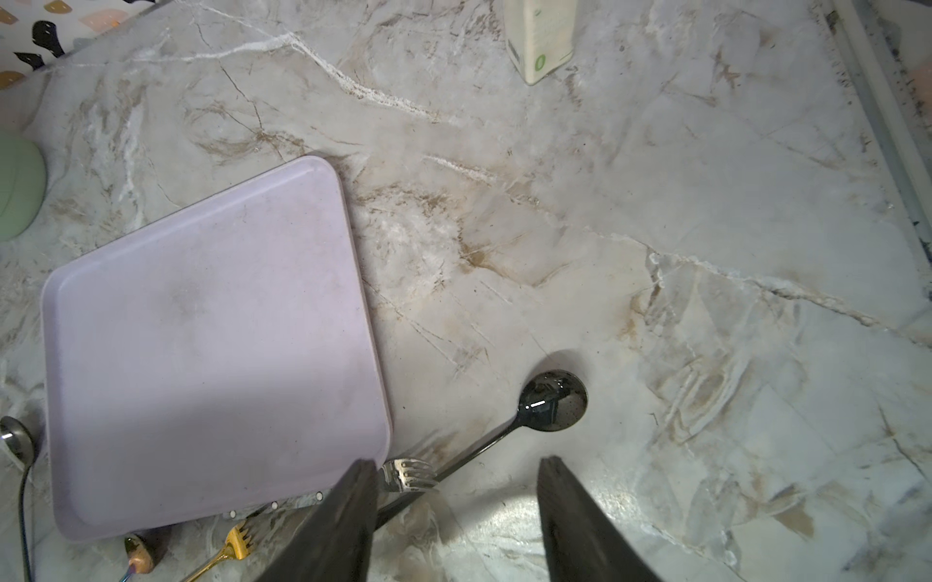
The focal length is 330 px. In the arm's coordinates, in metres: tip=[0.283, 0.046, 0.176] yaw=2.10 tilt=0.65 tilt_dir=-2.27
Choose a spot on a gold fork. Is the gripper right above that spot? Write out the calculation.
Gold fork: pixel (237, 544)
Going straight down, the gripper lands at: (512, 390)
Gap right in the image: about -0.241 m
Gap up in the image: about -0.133 m
Image right, in the arm's axes = (cos(yaw), sin(yaw)) = (cos(2.10), sin(2.10)) = (-0.505, 0.863)
Image up, in the arm's axes = (-sin(yaw), cos(yaw)) = (-0.863, -0.505)
Move = gap right * image right + gap up * image up = -0.241 * (-0.505, 0.863) + (-0.133) * (-0.863, -0.505) = (0.236, -0.141) m
Goal = tip + move = (0.283, 0.046) + (0.236, -0.141) = (0.519, -0.095) m
Distance to move = sqrt(0.236^2 + (-0.141)^2) = 0.275 m
Lined up (within 0.02 m)? 0.275 >= 0.02, so no
